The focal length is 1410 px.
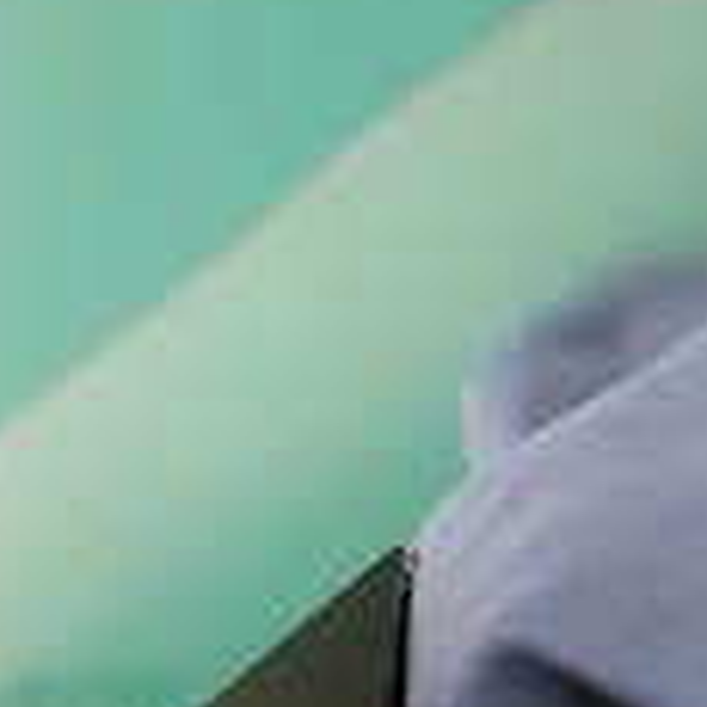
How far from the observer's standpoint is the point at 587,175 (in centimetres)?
46.4

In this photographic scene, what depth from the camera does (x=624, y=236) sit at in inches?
17.71

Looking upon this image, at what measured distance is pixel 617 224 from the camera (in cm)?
45.2

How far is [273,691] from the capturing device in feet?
0.41

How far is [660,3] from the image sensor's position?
18.12 inches

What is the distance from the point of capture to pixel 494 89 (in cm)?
49.5

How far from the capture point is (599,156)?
0.46 m

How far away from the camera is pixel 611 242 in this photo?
1.481 feet

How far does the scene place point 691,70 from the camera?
1.469 ft
